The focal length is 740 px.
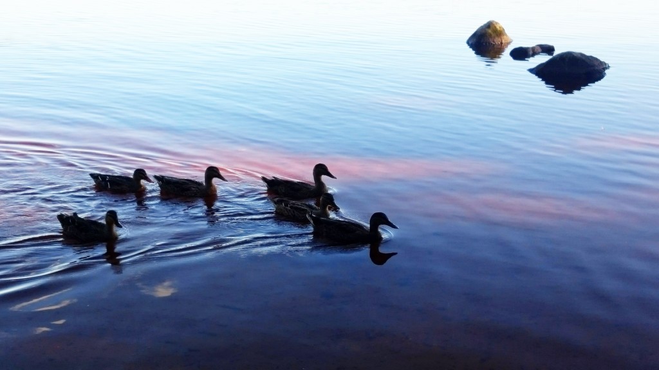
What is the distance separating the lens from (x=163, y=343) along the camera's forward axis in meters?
7.68

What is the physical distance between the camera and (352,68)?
25.4m

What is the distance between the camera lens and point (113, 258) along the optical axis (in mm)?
9812

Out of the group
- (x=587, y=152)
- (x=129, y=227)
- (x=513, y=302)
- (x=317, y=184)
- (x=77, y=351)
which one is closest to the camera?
(x=77, y=351)

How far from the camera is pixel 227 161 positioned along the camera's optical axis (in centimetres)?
1479

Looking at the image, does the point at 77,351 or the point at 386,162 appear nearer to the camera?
the point at 77,351

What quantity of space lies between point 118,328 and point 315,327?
2.12m

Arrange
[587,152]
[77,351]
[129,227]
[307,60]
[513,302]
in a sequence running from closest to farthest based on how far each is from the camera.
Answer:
[77,351], [513,302], [129,227], [587,152], [307,60]

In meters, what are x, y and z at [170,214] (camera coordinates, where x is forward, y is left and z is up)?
(11.71, 2.51, -0.46)

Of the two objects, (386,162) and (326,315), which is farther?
(386,162)

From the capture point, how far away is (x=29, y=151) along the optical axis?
1474 cm

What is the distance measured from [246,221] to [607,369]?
5.82 m

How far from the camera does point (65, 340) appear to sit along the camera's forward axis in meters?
7.68

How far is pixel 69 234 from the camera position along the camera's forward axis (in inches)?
410

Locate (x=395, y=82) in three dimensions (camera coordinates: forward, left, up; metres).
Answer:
(23.20, -2.06, 3.20)

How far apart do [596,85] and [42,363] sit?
20.8 m

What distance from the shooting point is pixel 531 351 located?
7781 mm

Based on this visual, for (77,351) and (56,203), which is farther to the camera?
(56,203)

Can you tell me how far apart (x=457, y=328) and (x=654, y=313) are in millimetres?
2398

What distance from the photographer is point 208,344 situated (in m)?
7.69

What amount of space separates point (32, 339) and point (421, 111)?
13437mm

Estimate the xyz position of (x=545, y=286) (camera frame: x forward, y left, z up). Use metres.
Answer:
(9.27, -2.69, -1.26)

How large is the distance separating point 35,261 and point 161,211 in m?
2.59
